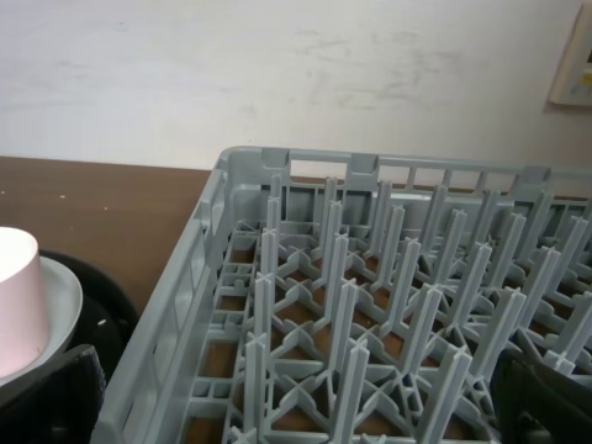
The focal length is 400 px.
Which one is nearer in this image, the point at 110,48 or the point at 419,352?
the point at 419,352

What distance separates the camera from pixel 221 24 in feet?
1.74

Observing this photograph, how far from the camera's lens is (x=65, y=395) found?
0.263 feet

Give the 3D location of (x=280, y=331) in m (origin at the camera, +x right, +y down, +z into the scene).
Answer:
(-0.012, 0.089, 0.326)

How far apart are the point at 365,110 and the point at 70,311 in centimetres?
45.5

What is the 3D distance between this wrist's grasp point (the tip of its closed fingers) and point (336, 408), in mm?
156

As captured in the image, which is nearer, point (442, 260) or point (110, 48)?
point (442, 260)

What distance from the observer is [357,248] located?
17.35 inches

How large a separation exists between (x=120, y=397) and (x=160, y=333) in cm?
5.0

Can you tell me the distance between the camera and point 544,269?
331 mm

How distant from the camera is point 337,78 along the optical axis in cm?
56.3

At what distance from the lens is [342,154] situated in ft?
1.40

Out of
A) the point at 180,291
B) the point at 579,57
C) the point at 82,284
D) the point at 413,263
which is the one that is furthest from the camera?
the point at 579,57

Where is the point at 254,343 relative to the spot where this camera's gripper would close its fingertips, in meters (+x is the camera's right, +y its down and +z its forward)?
(-0.020, 0.029, 0.115)

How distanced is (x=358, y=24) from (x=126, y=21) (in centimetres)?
31.1

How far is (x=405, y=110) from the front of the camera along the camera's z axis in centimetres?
58.3

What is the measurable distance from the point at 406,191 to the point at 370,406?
256mm

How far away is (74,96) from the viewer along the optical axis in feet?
1.91

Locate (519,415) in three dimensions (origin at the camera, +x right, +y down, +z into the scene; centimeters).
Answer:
(4.7, 4.1, 8.4)

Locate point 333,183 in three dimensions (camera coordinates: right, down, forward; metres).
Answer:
(0.040, -0.041, 0.423)

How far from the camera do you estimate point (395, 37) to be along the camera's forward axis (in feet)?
1.75

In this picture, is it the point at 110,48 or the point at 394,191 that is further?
the point at 110,48

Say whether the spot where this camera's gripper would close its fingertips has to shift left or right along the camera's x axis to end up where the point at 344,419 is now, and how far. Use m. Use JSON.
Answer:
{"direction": "right", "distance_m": 0.029}

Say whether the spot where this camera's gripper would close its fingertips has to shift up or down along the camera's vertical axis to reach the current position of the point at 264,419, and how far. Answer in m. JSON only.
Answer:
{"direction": "down", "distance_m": 0.088}

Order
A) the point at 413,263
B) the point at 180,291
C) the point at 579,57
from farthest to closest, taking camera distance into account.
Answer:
the point at 579,57
the point at 413,263
the point at 180,291

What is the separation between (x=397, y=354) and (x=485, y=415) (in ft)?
0.24

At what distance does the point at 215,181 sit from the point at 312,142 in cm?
29.4
